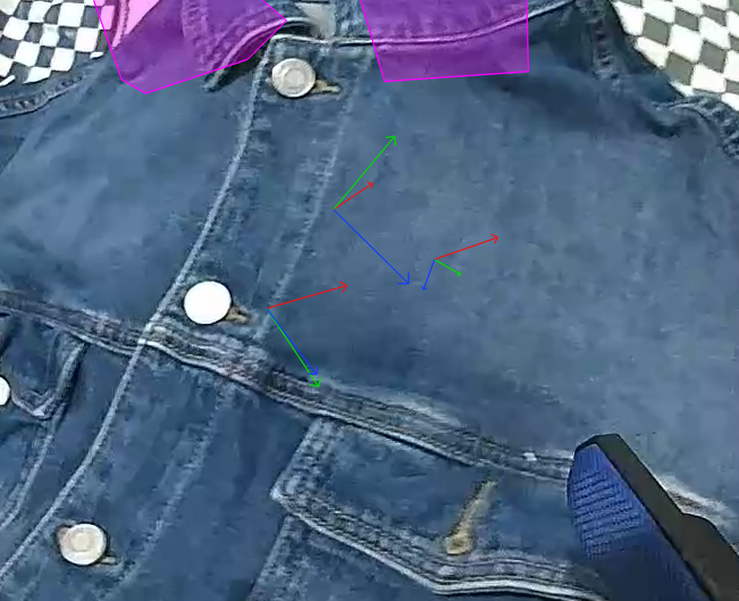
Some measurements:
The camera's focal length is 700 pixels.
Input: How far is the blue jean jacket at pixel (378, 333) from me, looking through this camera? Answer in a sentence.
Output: Seen from the camera, the blue jean jacket at pixel (378, 333) lies at a depth of 24.7 cm.
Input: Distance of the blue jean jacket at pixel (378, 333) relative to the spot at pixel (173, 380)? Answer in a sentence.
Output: The spot at pixel (173, 380) and the blue jean jacket at pixel (378, 333) are 7.7 cm apart.
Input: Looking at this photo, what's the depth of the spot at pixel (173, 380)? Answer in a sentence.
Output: The spot at pixel (173, 380) has a depth from the camera of 24.9 cm.
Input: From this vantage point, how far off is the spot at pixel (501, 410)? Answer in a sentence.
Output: The estimated depth of the spot at pixel (501, 410) from the camera is 23.1 cm.
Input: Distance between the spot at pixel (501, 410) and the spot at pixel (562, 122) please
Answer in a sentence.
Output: In the real scene, the spot at pixel (501, 410) and the spot at pixel (562, 122) are separated by 11.4 cm, point to point.
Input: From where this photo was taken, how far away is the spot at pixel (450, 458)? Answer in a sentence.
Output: The distance between the lens and the spot at pixel (450, 458) is 22.5 cm.
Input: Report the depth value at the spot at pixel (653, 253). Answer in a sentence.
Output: The photo places the spot at pixel (653, 253) at a depth of 24.4 cm.
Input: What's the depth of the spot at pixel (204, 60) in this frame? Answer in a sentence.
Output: The spot at pixel (204, 60) has a depth from the camera of 29.2 cm.
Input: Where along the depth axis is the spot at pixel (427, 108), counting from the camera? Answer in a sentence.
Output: The photo places the spot at pixel (427, 108) at a depth of 26.9 cm.
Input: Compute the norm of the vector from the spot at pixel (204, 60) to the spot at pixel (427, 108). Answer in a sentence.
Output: The segment joining the spot at pixel (204, 60) and the spot at pixel (427, 108) has a length of 10.3 cm.
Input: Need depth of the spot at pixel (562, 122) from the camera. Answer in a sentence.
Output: The spot at pixel (562, 122) appears at a camera distance of 26.1 cm.
